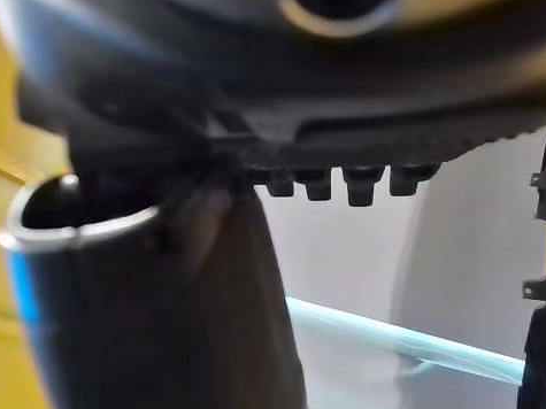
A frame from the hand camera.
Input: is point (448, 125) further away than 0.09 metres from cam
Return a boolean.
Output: false
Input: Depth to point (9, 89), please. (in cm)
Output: around 25.5 centimetres
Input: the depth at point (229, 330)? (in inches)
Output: around 2.4 inches
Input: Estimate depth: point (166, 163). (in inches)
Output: around 2.5 inches
